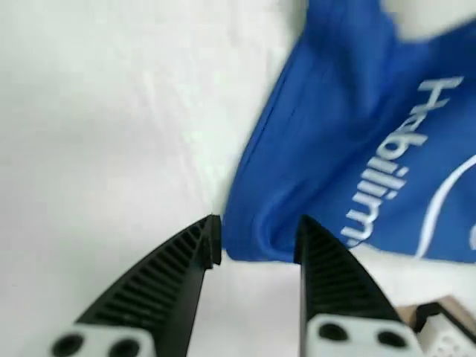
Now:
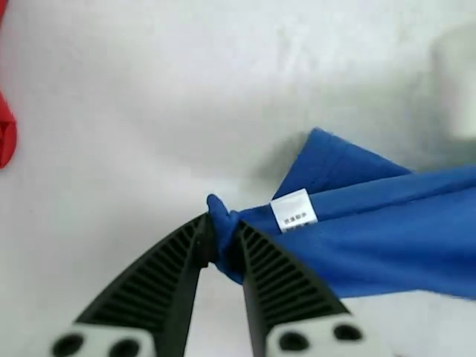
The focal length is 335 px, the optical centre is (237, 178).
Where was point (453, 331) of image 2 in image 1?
[418, 268]
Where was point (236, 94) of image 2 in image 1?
[124, 145]
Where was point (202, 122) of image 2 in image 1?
[110, 180]
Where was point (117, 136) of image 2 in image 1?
[51, 220]
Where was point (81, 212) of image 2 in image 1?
[57, 290]
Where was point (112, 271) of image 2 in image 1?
hidden
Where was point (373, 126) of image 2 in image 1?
[252, 123]
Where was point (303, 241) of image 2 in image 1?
hidden
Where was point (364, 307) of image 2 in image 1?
hidden
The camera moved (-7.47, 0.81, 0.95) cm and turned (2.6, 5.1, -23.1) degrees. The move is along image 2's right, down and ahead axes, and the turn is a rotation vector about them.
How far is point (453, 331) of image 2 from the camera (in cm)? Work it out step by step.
In image 1: (418, 268)
Lens distortion: small
Corrected for the turn = (418, 268) rotated by (-2.6, -5.1, 23.1) degrees = (334, 338)
Parallax in x = 334 − 453 = -119 px
Pixels from centre = 334 − 237 = 97 px
Depth = (focal length × move right − pixels from centre × move ahead) ÷ parallax = (335 × (-7.47) − 97 × 0.95) ÷ (-119) = (-2502.45 − 92.15) ÷ (-119) = -2594.6 ÷ (-119) = 21.8 cm
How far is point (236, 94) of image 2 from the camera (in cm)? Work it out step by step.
In image 1: (124, 145)
Lens distortion: small
Corrected for the turn = (124, 145) rotated by (-2.6, -5.1, 23.1) degrees = (111, 110)
Parallax in x = 111 − 236 = -125 px
Pixels from centre = 111 − 237 = -126 px
Depth = (focal length × move right − pixels from centre × move ahead) ÷ parallax = (335 × (-7.47) − (-126) × 0.95) ÷ (-125) = (-2502.45 − (-119.7)) ÷ (-125) = -2382.75 ÷ (-125) = 19.1 cm
